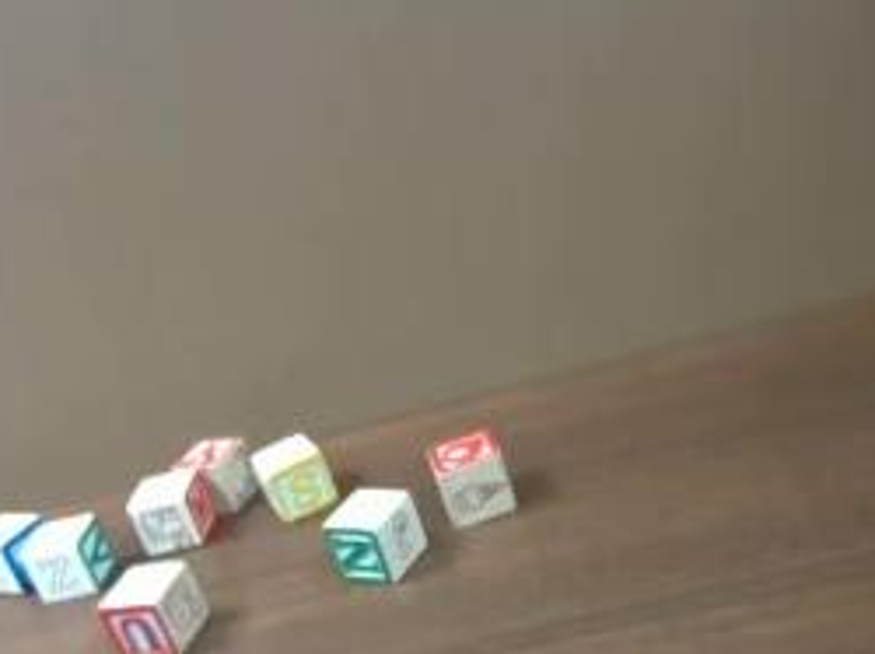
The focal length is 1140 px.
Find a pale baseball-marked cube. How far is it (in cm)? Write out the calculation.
Location: (155, 603)
Opposite edges: (108, 635), (196, 591)
Span in pixels = √((196 - 108)² + (635 - 591)²) = 98 px
Physical span ≈ 4.0 cm
Distance from the camera = focal length × physical span / span in pixels = 1140 × 4.0 / 98 = 46.5 cm
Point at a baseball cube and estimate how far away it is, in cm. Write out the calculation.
Location: (372, 533)
Opposite edges: (327, 535), (425, 535)
Span in pixels = 425 - 327 = 98 px
Physical span ≈ 4.2 cm
Distance from the camera = focal length × physical span / span in pixels = 1140 × 4.2 / 98 = 48.9 cm
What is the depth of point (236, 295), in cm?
61.3
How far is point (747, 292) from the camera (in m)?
0.62
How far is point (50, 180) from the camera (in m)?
0.58
